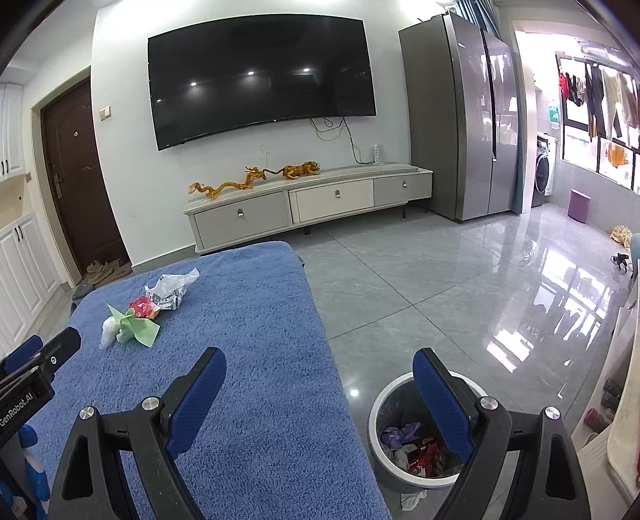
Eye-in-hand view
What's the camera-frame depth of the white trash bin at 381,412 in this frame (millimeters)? 406 mm
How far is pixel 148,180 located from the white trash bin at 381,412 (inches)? 70.4 in
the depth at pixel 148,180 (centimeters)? 136.6 cm
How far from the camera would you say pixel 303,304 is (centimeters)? 35.9 cm
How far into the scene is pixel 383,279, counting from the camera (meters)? 1.224 m
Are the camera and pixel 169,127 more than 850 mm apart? Yes
